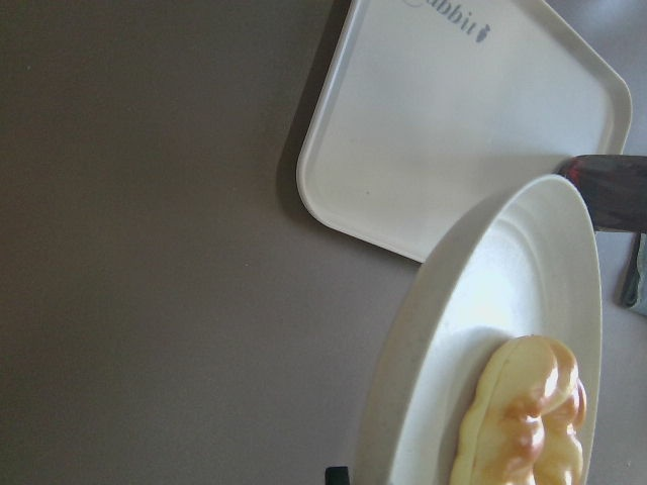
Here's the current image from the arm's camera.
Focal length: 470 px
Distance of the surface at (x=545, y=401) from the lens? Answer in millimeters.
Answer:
184
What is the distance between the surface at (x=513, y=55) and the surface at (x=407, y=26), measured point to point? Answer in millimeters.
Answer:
106
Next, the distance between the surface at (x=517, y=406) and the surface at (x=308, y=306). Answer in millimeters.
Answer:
162
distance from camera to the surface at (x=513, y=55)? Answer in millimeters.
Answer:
376
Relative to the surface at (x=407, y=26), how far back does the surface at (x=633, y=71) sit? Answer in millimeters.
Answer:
124
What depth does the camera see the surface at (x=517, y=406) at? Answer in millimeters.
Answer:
180
